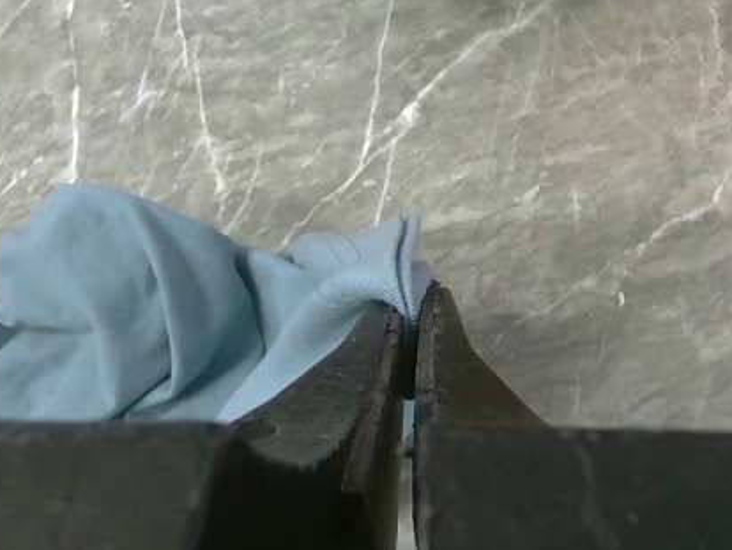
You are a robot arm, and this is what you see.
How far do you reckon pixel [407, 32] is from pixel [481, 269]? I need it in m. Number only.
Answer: 0.190
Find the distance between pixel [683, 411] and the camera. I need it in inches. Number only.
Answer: 13.6
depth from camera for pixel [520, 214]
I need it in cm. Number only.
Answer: 41.0
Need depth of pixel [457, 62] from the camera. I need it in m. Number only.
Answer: 0.462
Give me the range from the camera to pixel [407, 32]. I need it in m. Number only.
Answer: 0.484
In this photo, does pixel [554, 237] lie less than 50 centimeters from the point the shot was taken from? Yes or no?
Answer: Yes
